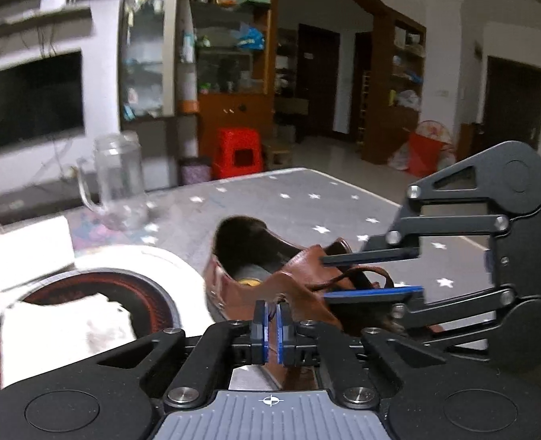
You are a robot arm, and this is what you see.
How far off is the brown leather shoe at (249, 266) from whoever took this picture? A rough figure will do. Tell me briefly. 30 cm.
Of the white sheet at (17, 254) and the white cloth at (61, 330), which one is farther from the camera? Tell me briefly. The white sheet is deeper.
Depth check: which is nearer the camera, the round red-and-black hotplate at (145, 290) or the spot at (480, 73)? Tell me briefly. It's the round red-and-black hotplate at (145, 290).
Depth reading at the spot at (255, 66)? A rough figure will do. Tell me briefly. It's about 253 cm away.
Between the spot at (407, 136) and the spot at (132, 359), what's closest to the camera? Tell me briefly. The spot at (132, 359), I think.
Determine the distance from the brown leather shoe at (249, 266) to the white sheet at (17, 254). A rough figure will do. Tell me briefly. Looks like 38 cm.
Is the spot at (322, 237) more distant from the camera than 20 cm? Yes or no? yes
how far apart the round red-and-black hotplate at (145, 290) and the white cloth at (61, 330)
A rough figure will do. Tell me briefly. Looks like 11 cm.
